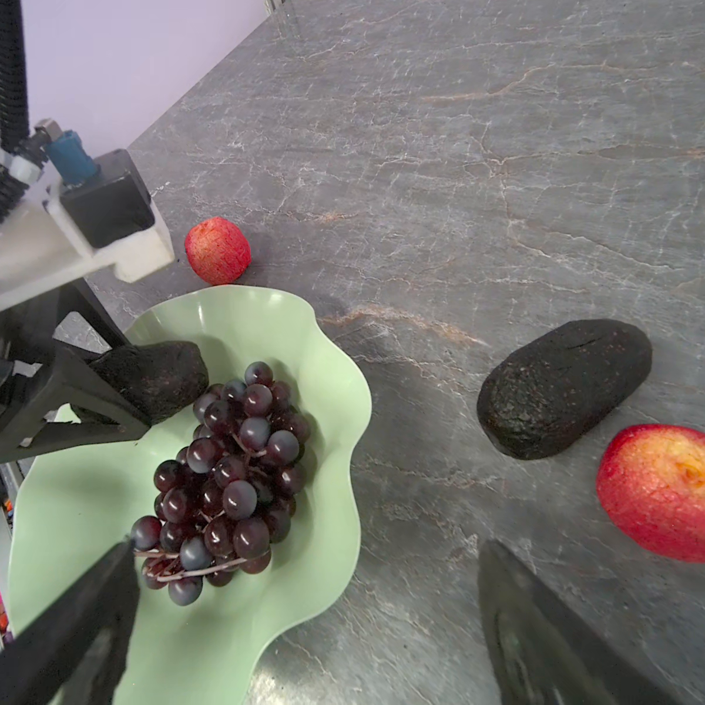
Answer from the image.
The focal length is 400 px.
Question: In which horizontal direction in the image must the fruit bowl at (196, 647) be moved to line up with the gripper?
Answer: right

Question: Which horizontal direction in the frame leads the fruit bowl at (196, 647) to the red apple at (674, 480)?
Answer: right

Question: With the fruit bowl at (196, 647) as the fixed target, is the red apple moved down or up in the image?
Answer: down

